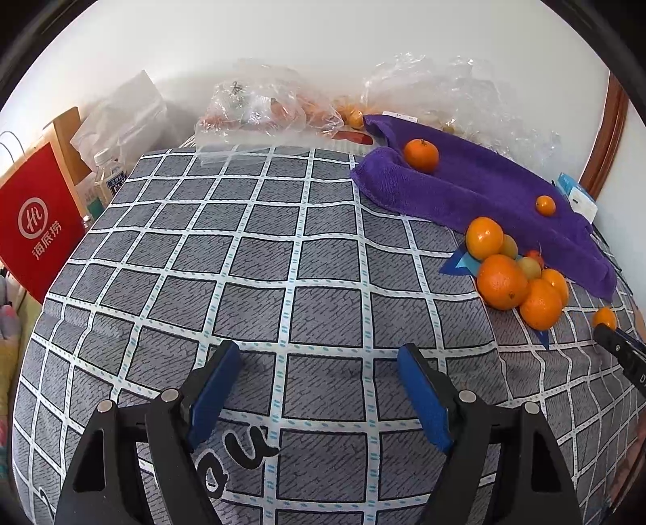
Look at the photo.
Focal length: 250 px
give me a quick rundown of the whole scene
A table covered in a grey and white checked cloth has a purple towel and several orange fruits toward the right, with clear plastic bags of items along the back. A red bag stands at the left by a white wall. Two black gripper jaws with blue pads reach in from the bottom.
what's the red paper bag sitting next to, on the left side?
the table with the grey checked cloth
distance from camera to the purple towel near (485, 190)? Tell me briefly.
I'd say 246 millimetres.
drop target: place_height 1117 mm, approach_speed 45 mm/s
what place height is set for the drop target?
The place height is set to 1117 mm.
